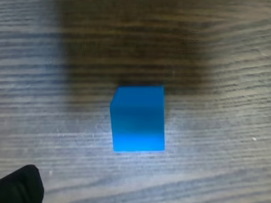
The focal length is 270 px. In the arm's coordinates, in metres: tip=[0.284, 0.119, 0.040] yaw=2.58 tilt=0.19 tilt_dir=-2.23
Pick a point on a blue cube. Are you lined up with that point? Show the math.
Blue cube: pixel (138, 117)
Where the gripper would land: (161, 142)
Offset right in the picture ~ -0.010 m
Offset up in the picture ~ 0.012 m
Picture right, in the arm's axes = (cos(yaw), sin(yaw)) = (cos(2.58), sin(2.58)) = (-0.846, 0.533)
Picture up, in the arm's axes = (-sin(yaw), cos(yaw)) = (-0.533, -0.846)
Move = offset right * picture right + offset up * picture up = -0.010 * (-0.846, 0.533) + 0.012 * (-0.533, -0.846) = (0.002, -0.015) m
Target = tip + move = (0.284, 0.119) + (0.002, -0.015) = (0.286, 0.104) m
Length of the move = sqrt(0.002**2 + (-0.015)**2) = 0.015 m
Lined up (within 0.02 m)? 0.015 < 0.02, so yes
